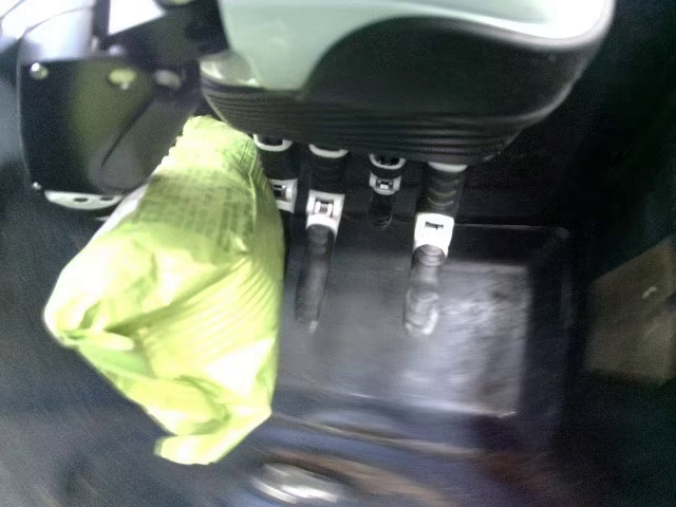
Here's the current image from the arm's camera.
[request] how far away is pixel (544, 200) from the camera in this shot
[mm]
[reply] ~248 millimetres.
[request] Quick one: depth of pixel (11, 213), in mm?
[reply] ~163 millimetres.
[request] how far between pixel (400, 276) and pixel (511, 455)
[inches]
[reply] ~7.0 inches.
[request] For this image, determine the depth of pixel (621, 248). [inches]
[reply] ~6.5 inches.
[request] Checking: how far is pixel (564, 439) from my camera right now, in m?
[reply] ~0.215 metres.
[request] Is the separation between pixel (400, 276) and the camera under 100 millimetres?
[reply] No.
